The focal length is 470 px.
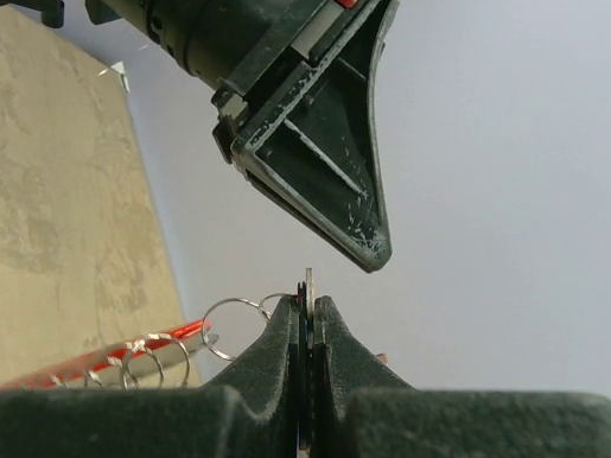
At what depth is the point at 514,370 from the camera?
2.030ft

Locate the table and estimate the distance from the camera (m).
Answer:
[18, 178], 0.554 m

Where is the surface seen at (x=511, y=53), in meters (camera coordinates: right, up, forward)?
(0.295, 0.250, 0.672)

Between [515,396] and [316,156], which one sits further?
[316,156]

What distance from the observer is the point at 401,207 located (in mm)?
699

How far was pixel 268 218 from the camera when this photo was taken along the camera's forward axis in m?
0.764

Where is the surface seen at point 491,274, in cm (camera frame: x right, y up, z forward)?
(26.0, -6.4, 64.5)

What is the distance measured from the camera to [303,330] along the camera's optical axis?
0.110 m

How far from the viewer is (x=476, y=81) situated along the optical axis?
0.685m

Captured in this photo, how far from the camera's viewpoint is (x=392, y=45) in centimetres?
73.6

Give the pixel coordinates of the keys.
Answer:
(307, 282)

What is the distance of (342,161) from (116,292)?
515 mm

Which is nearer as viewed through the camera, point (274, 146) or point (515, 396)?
point (515, 396)

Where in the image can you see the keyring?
(125, 362)

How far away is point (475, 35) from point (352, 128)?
0.585m

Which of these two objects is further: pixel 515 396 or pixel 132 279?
pixel 132 279

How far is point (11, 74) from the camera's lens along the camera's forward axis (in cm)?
61.0

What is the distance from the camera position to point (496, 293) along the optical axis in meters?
0.639

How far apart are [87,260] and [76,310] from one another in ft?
0.248

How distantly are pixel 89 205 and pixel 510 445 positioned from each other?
2.282 feet
